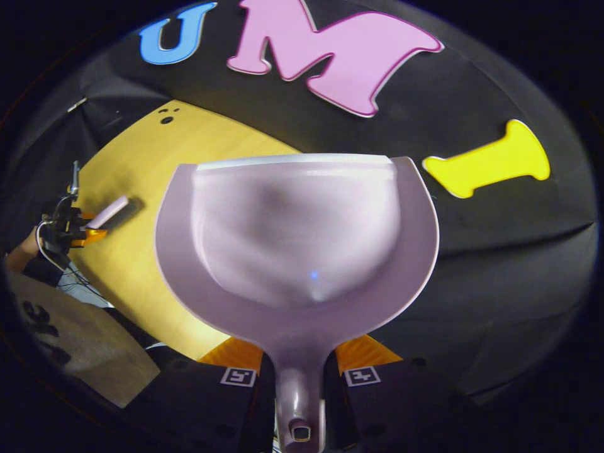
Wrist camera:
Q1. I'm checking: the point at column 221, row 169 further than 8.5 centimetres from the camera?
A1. Yes

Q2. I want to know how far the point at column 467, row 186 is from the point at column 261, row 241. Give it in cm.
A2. Roughly 43.7 centimetres

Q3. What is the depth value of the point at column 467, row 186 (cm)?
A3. Roughly 31.8 centimetres

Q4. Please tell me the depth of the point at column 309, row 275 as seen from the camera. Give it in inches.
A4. Roughly 6.0 inches

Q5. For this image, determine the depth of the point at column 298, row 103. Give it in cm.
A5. Roughly 36.2 centimetres

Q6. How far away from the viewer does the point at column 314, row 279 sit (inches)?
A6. Roughly 6.0 inches

